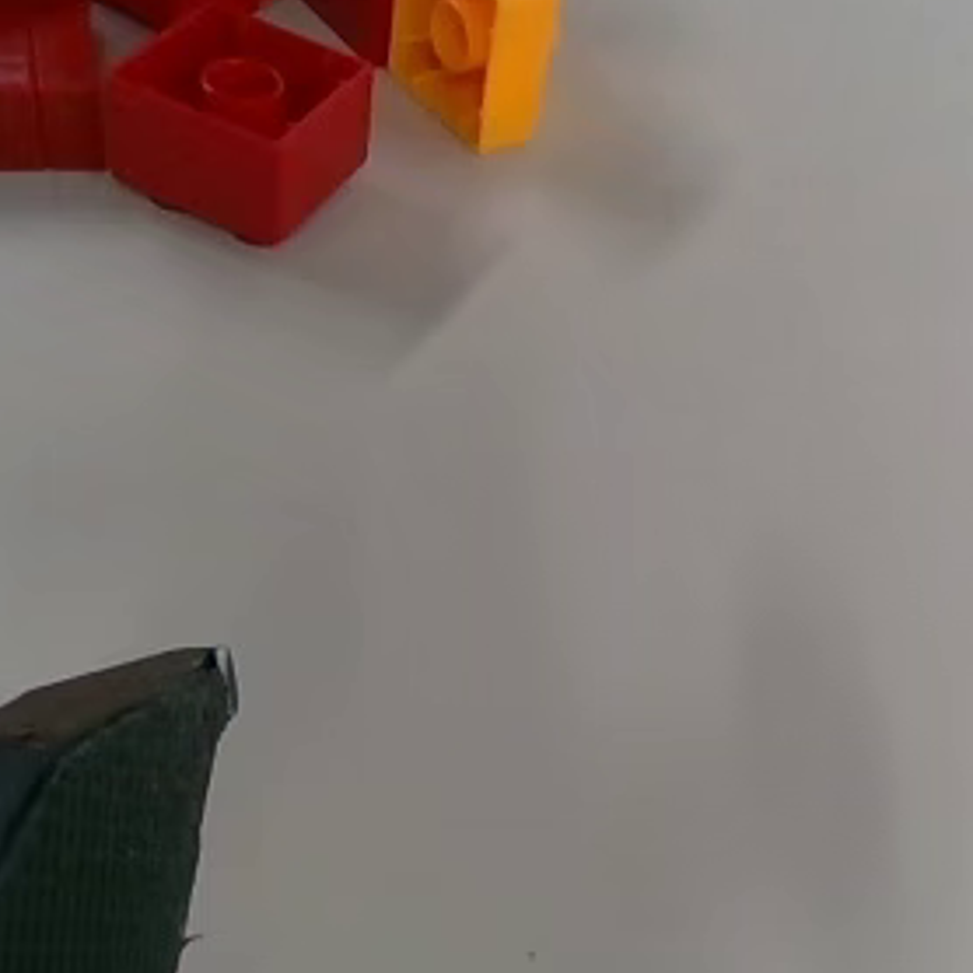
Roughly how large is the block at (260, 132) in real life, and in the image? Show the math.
Physical size ≈ 3.8 cm
Edge pixels: (113, 74), (353, 170)
Apparent size = √((353 − 113)² + (170 − 74)²) = 258 px
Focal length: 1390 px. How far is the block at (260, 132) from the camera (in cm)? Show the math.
Depth = focal length × physical size ÷ apparent size = 1390 × 3.8 ÷ 258 = 20.5 cm
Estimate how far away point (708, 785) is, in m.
0.178
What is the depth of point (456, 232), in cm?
23.9
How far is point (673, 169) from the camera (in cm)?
26.4
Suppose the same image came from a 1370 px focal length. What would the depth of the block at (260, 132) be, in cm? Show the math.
Depth = focal length × physical size ÷ apparent size = 1370 × 3.8 ÷ 258 = 20.2 cm
